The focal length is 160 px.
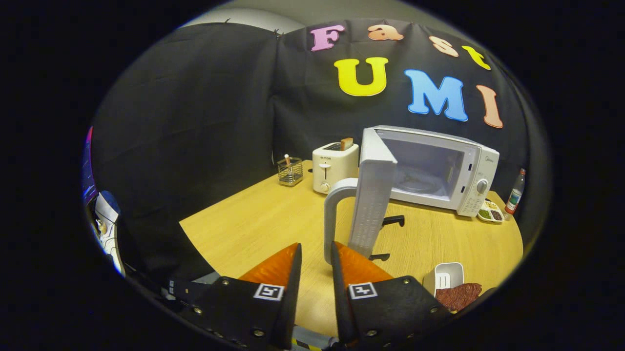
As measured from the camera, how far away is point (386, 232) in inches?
13.37

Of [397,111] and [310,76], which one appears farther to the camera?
[310,76]

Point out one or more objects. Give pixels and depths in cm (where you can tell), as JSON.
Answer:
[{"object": "bottle", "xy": [514, 192]}, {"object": "white toaster", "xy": [334, 168], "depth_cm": 47.7}, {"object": "wire basket", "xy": [290, 171]}, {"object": "sectioned snack plate", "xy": [490, 212]}, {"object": "white microwave", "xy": [469, 165]}, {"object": "small white dish", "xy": [446, 277]}]

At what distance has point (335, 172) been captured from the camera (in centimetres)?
48.0

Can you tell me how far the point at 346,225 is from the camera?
37.4 centimetres

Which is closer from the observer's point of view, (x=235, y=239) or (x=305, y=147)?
(x=235, y=239)

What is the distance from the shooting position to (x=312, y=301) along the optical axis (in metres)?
0.191

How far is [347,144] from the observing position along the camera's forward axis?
0.531 metres

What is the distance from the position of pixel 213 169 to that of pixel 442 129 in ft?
3.948

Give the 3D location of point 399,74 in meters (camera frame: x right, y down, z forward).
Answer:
(0.431, -0.648, 0.564)

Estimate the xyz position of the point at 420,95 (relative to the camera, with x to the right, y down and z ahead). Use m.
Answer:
(0.520, -0.502, 0.563)

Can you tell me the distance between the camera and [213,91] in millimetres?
558

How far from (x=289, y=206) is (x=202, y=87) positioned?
799 mm

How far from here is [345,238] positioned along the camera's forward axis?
1.091 ft

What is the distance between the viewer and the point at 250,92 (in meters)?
0.742

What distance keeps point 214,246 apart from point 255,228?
0.130 meters

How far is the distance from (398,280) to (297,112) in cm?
102.8

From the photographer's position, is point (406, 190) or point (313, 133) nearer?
point (406, 190)
